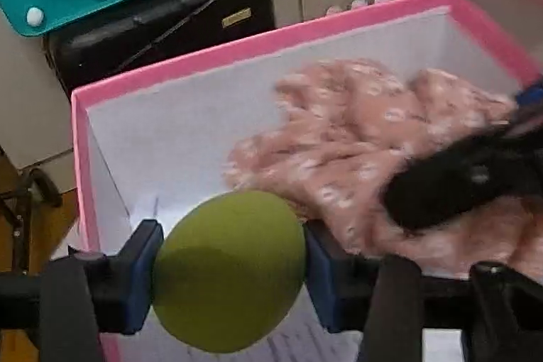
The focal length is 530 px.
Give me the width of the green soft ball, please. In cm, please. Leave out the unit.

3.9

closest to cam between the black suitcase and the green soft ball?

green soft ball

